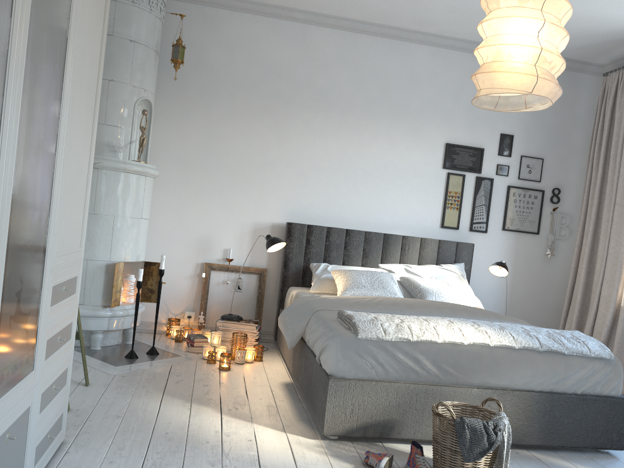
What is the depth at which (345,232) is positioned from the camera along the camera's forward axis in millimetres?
4742

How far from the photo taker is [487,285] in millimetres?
5153

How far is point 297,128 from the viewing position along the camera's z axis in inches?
189

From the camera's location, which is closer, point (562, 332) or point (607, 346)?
point (562, 332)

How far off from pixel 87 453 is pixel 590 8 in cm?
425

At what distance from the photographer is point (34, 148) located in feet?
7.30

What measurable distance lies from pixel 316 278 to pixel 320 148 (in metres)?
1.19

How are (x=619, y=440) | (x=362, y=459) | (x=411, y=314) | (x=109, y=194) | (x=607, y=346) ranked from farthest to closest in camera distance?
(x=607, y=346), (x=109, y=194), (x=411, y=314), (x=619, y=440), (x=362, y=459)

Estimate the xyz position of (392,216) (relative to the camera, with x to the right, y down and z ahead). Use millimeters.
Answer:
(715, -159, 4977)

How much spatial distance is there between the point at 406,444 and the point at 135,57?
10.1 feet

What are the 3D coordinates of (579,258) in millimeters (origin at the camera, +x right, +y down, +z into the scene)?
(2373, 215, 4953)

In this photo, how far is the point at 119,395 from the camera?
9.88 feet

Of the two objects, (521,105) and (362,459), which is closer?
(521,105)

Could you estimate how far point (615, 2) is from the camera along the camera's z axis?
3.90 m

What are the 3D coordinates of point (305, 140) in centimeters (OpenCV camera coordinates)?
(-6, -81, 482)

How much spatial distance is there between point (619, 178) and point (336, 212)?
7.62 ft

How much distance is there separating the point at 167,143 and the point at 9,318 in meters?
2.89

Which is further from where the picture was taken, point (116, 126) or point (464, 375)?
point (116, 126)

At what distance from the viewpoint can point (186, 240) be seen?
15.3ft

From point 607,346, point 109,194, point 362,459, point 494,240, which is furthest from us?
point 494,240

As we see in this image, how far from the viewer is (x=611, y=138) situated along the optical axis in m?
4.81

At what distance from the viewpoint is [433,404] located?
2.76 metres

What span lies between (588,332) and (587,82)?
2.34 meters
